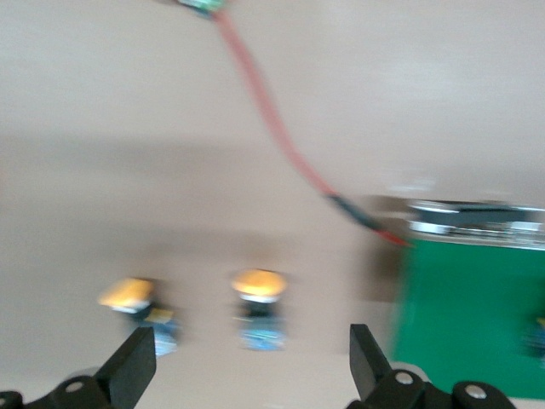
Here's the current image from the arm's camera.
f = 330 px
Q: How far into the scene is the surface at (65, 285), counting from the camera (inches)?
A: 13.8
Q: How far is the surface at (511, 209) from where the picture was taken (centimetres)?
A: 29.2
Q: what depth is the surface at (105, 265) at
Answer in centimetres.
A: 34.5
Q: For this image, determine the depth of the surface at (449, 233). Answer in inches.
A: 10.7
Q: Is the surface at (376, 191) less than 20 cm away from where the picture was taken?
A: No
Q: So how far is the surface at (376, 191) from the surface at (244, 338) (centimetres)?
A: 19.9
